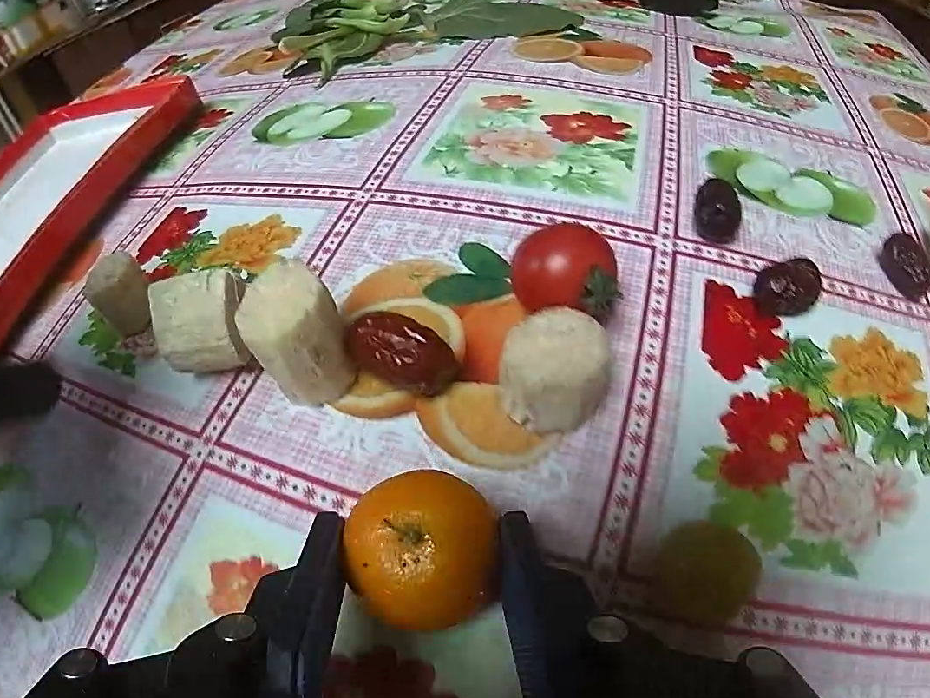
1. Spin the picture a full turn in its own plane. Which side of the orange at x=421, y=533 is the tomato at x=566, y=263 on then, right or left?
right
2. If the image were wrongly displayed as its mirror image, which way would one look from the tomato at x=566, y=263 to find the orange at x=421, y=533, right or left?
right
